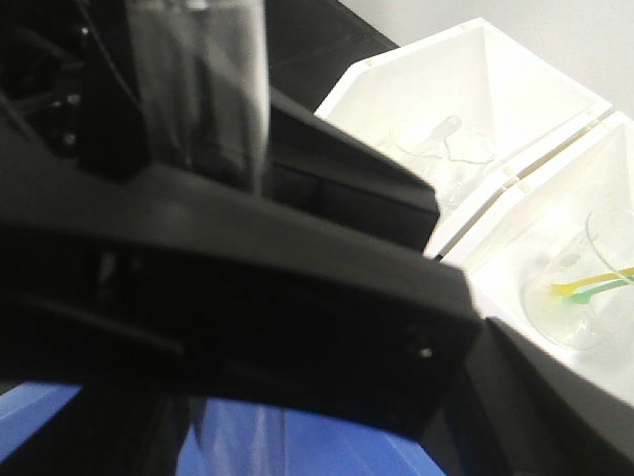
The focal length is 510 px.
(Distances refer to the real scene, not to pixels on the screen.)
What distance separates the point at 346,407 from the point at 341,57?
0.649 m

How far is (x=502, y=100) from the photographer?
525 mm

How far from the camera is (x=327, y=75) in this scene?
2.086ft

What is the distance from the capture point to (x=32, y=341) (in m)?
0.063

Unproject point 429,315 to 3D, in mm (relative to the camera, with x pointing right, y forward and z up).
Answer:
(14, 65, -10)

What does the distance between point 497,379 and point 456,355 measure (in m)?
0.021

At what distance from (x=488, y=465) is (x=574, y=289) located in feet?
1.182

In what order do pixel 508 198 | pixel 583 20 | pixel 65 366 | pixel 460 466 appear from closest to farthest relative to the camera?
pixel 65 366
pixel 460 466
pixel 508 198
pixel 583 20

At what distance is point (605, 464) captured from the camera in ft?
0.215

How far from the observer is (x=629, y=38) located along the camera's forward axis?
0.474 meters

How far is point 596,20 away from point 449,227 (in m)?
0.281

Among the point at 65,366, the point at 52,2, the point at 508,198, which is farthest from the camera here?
the point at 508,198

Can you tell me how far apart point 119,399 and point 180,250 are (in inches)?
1.58

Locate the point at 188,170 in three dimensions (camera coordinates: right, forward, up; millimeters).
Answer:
(-20, 80, 10)

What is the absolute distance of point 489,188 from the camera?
382mm

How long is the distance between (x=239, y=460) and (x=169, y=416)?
0.030 metres

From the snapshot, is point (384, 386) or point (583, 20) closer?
point (384, 386)

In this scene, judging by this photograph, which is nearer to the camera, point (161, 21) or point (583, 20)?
point (161, 21)

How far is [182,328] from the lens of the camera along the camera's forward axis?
63 millimetres

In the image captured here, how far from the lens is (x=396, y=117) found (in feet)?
1.568

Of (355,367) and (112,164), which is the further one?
(112,164)

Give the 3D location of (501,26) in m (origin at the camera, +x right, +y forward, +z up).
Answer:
(0.199, 0.557, 0.229)

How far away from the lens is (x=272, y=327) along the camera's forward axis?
6.4 centimetres
